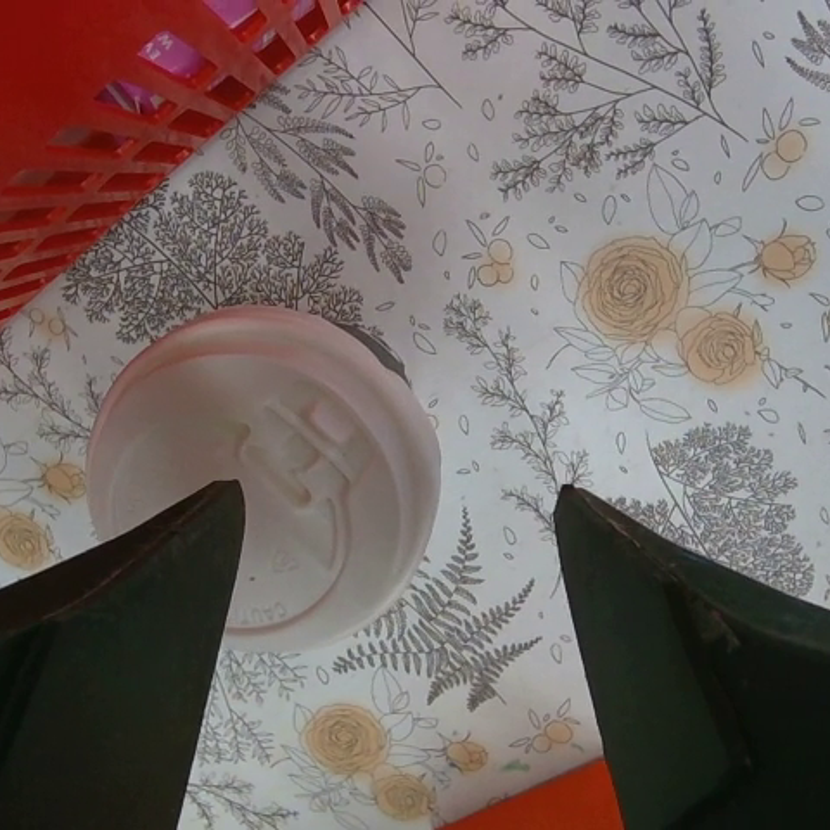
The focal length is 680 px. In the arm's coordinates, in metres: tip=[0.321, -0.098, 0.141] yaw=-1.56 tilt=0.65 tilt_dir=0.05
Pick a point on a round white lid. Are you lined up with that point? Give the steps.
Round white lid: at (267, 398)
Where the gripper would land if it went straight down: (400, 491)
Error right in the image ≈ -0.031 m
Error up in the image ≈ 0.022 m
Image right, in the arm's axes = (cos(yaw), sin(yaw)) = (cos(-1.56), sin(-1.56)) = (0.011, -1.000)
Image up, in the arm's axes = (-sin(yaw), cos(yaw)) = (1.000, 0.011)
Move = error right * image right + error up * image up = -0.031 * (0.011, -1.000) + 0.022 * (1.000, 0.011) = (0.022, 0.031) m
Goal = tip + move = (0.321, -0.098) + (0.022, 0.031) = (0.343, -0.067) m
Distance to move = sqrt(0.022^2 + 0.031^2) = 0.038 m
Lined up (within 0.02 m)? 0.038 >= 0.02, so no
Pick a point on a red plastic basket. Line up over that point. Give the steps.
Red plastic basket: at (0, 168)
Where the gripper would land if it went straight down: (400, 491)
Error right in the image ≈ -0.089 m
Error up in the image ≈ 0.072 m
Image right, in the arm's axes = (cos(yaw), sin(yaw)) = (cos(-1.56), sin(-1.56)) = (0.011, -1.000)
Image up, in the arm's axes = (-sin(yaw), cos(yaw)) = (1.000, 0.011)
Move = error right * image right + error up * image up = -0.089 * (0.011, -1.000) + 0.072 * (1.000, 0.011) = (0.071, 0.090) m
Goal = tip + move = (0.321, -0.098) + (0.071, 0.090) = (0.392, -0.008) m
Distance to move = sqrt(0.071^2 + 0.090^2) = 0.115 m
Lined up before moving (within 0.02 m)? 0.115 >= 0.02, so no
